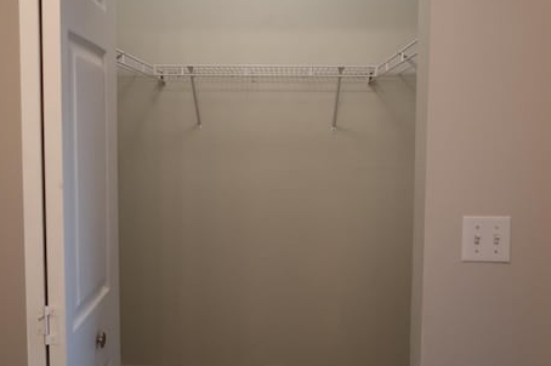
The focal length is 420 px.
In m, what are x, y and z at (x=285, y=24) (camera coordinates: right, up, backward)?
(0.05, 0.82, -2.13)

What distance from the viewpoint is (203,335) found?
231cm

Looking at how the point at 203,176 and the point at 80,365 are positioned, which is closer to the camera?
the point at 80,365

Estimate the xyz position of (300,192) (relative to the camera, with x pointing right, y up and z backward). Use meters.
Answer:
(0.13, -0.05, -2.23)

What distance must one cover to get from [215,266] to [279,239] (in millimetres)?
380

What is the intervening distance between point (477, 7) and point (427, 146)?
35 cm

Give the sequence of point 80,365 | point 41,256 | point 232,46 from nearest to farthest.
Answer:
point 41,256
point 80,365
point 232,46

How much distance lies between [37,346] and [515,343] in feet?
3.72

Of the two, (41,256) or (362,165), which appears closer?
(41,256)

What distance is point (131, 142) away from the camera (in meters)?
2.18

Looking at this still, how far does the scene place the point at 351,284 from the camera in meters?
2.29

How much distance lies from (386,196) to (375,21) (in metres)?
0.90

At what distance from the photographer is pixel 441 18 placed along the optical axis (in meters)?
1.04

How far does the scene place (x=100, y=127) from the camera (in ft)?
3.78

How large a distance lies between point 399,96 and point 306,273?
41.2 inches

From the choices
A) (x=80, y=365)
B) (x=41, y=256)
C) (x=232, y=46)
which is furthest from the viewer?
(x=232, y=46)

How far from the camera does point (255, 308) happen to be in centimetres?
230

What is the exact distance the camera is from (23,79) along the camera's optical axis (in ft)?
2.60

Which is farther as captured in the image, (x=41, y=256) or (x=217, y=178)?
(x=217, y=178)

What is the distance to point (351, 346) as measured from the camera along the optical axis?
2320 millimetres

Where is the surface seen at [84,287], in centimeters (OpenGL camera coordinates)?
(-49, -27, -104)

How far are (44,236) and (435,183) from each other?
0.92 metres

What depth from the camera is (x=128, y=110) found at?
216 cm
